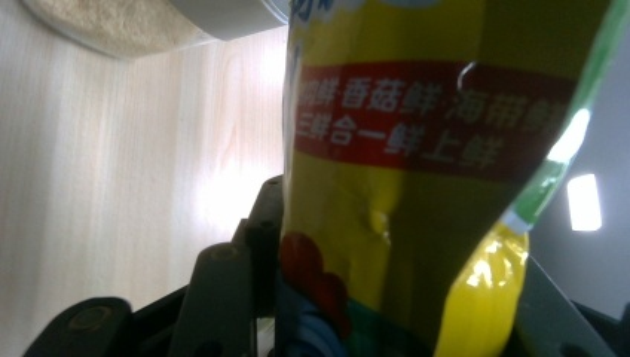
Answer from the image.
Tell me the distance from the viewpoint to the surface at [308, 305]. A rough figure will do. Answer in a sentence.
I'd say 7 cm.
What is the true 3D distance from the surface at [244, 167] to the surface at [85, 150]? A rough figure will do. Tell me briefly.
Approximately 15 cm.
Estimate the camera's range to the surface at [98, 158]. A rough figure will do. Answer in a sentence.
Its depth is about 16 cm.
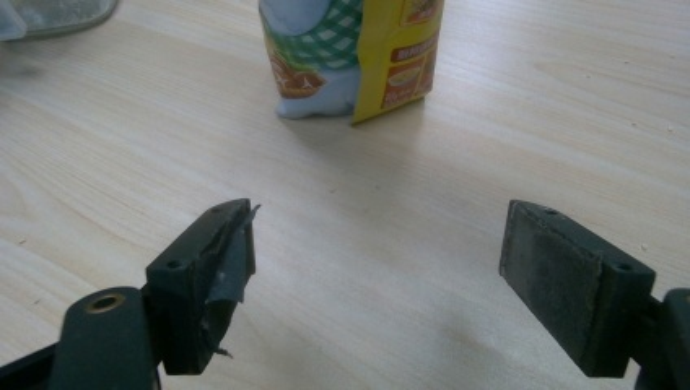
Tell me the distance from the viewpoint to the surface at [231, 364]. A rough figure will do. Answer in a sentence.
I'd say 12 cm.
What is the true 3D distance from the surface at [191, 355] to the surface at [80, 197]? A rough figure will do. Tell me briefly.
Approximately 13 cm.
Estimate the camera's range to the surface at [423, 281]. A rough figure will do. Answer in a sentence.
Its depth is about 13 cm.
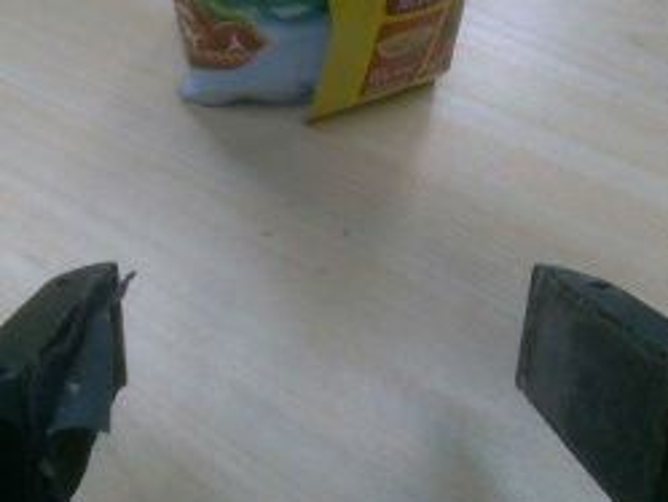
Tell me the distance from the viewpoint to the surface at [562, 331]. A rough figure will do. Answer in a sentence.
I'd say 9 cm.
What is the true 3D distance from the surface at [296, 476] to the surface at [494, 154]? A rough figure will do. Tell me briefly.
Approximately 10 cm.
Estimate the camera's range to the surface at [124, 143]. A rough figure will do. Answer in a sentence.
Its depth is about 16 cm.
